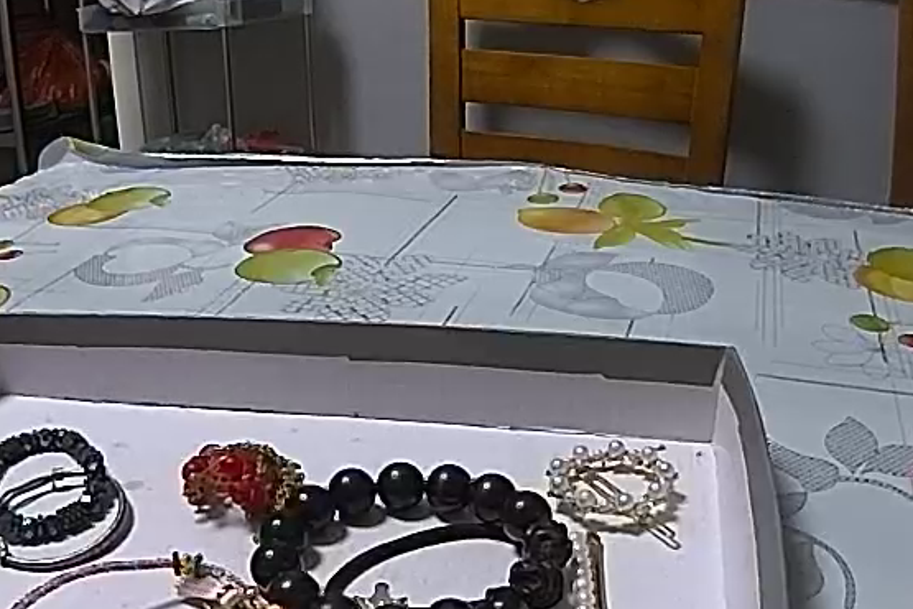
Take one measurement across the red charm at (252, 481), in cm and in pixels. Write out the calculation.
True size ≈ 3.8 cm
Opposite edges: (180, 472), (297, 488)
Size in the image = √((297 - 180)² + (488 - 472)²) = 118 px
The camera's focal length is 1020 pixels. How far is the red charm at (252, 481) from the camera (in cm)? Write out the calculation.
Distance from the camera = focal length · true size / size in the image = 1020 · 3.8 / 118 = 32.8 cm
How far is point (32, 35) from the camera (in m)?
2.432
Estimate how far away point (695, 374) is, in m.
0.329
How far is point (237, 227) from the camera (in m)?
0.594
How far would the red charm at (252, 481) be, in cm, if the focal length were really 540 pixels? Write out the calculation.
Distance from the camera = focal length · true size / size in the image = 540 · 3.8 / 118 = 17.4 cm
